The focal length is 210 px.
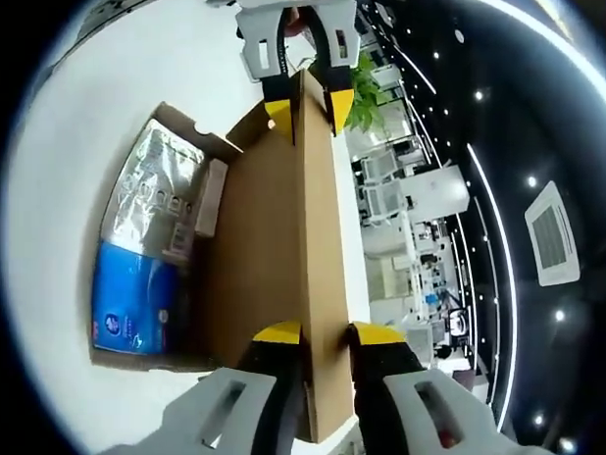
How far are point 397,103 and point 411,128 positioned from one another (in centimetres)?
89.0

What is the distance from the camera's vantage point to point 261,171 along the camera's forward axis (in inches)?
8.77

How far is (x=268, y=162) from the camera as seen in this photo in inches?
8.65

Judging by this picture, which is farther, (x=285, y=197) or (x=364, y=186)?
(x=364, y=186)

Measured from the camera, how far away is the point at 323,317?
0.308 ft

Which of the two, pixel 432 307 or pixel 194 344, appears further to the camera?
pixel 432 307

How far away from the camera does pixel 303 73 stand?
0.171 metres

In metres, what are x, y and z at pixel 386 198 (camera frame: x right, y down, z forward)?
(1.184, -0.416, 2.745)

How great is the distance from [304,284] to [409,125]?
20.927 feet

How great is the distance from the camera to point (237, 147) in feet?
0.904

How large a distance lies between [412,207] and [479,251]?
2.250 meters

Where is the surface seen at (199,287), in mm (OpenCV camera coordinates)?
(-130, 74, 227)

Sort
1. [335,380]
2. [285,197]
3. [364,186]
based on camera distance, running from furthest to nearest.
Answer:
[364,186], [285,197], [335,380]

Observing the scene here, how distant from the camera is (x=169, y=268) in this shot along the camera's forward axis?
0.628 feet

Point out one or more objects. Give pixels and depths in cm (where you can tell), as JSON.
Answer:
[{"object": "shoe box", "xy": [150, 354]}, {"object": "soft pack", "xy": [145, 256], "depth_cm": 16.9}]

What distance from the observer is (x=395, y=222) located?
2849mm

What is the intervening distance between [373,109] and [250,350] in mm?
694

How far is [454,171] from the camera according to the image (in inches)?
171.72
